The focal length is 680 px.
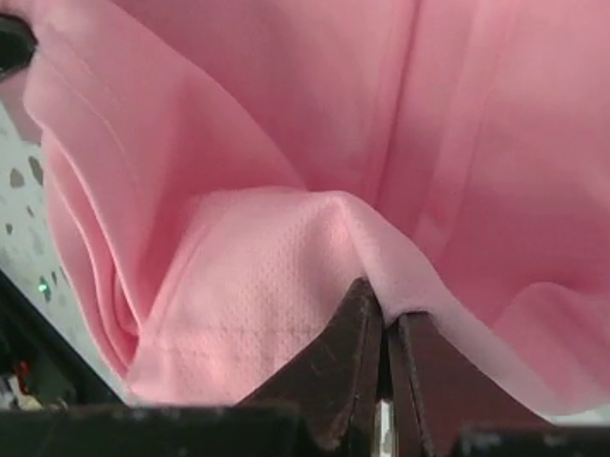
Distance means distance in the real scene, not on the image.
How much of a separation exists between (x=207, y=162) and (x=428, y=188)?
7.2cm

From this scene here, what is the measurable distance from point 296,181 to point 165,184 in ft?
0.13

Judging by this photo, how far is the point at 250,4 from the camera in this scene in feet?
0.78

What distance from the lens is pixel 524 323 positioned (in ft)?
0.66

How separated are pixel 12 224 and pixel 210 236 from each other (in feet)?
1.20

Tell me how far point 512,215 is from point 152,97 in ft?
0.36

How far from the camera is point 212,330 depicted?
15.2cm

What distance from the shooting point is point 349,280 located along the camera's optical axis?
14.3cm

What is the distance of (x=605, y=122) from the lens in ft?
0.56

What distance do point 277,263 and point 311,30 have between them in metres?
0.11

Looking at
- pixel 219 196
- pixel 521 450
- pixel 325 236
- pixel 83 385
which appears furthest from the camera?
pixel 83 385

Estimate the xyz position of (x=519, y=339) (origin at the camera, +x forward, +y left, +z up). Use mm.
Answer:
(198, -64, -33)

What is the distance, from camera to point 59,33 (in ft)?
0.62

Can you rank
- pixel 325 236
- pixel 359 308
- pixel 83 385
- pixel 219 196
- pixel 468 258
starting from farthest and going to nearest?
pixel 83 385, pixel 468 258, pixel 219 196, pixel 325 236, pixel 359 308

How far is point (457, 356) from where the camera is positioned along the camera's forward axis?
0.10 m

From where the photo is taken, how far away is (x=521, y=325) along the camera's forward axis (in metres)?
0.20

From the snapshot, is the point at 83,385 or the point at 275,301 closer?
the point at 275,301

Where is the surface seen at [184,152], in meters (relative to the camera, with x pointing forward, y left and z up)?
(0.192, 0.033, 0.021)

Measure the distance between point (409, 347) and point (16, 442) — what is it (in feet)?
0.23

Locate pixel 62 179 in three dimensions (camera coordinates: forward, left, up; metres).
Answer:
(0.186, 0.063, 0.013)

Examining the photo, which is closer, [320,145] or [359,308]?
[359,308]

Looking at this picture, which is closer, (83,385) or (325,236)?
(325,236)

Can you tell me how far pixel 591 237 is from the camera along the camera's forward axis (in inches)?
7.27
